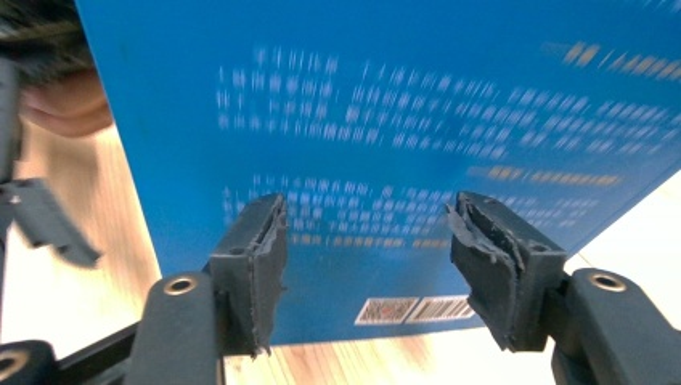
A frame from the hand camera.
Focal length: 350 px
Q: I'm trying to tell which is farther from the camera, the spot at pixel (627, 268) or the spot at pixel (371, 106).
a. the spot at pixel (371, 106)
b. the spot at pixel (627, 268)
A: b
Q: Is the spot at pixel (124, 268) further away from the camera than the printed back cover at (402, 121)?
a. No
b. Yes
A: b
Q: The spot at pixel (118, 85): more than 7 in from the lens or not?
a. Yes
b. No
A: b
Q: Guess how far the spot at pixel (58, 342) is from the lens.
a. 12.8 in
b. 6.4 in
A: b
Q: What's the distance from my viewpoint to the spot at pixel (68, 368)?
a. 0.2 in
b. 2.4 in
c. 0.5 in
d. 1.1 in
A: b
